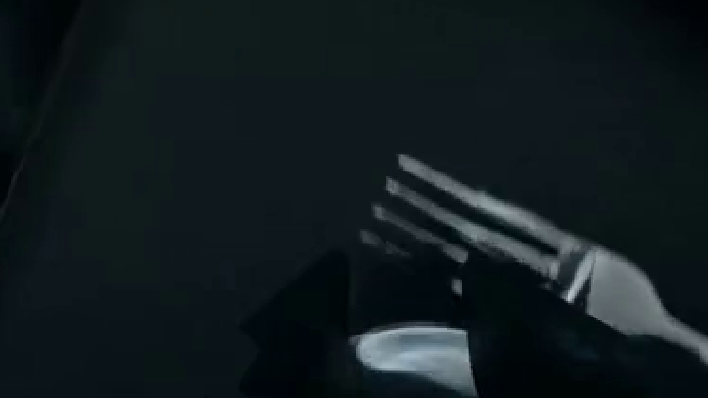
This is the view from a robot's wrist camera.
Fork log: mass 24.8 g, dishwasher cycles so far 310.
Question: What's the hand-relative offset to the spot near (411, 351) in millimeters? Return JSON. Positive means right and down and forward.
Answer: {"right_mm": -1, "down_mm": 14, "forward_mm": 2}

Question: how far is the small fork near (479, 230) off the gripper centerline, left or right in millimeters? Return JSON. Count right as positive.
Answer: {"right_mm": 13}

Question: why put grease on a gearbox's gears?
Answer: Grease cuts friction and wear between the gear teeth.

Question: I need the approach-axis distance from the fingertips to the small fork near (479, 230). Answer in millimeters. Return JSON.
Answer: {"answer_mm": 12}

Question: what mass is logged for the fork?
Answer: The fork's logged mass is 24.8 g.

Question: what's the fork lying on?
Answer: A dark surface

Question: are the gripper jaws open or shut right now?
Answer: The jaws are open, with a gap between them.

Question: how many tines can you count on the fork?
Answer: Four tines

